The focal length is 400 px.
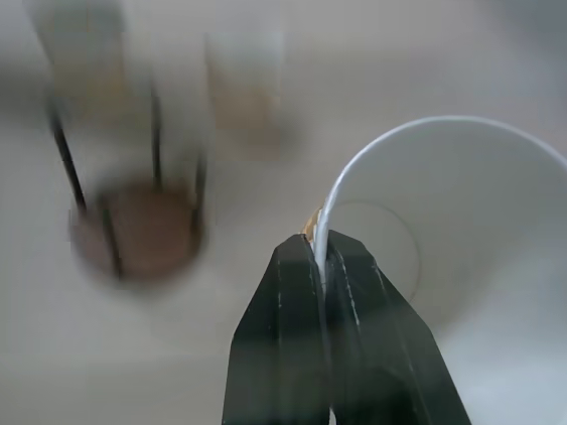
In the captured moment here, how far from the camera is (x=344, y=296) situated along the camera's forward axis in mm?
69

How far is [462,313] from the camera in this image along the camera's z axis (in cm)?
13.3

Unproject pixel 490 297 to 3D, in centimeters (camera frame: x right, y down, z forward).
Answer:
(6.5, 2.7, 12.6)

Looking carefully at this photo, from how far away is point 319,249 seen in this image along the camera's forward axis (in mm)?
82

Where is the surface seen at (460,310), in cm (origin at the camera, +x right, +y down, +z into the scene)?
(5.9, 3.3, 13.4)

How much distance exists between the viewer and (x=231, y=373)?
0.062m

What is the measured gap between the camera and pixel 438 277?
14.4 centimetres

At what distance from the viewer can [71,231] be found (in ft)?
1.026

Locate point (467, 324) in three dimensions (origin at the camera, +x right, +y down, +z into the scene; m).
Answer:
(0.060, 0.036, 0.129)

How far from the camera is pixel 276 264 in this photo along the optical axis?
0.248ft

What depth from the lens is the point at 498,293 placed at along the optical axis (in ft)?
0.406

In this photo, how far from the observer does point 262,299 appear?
0.229 feet
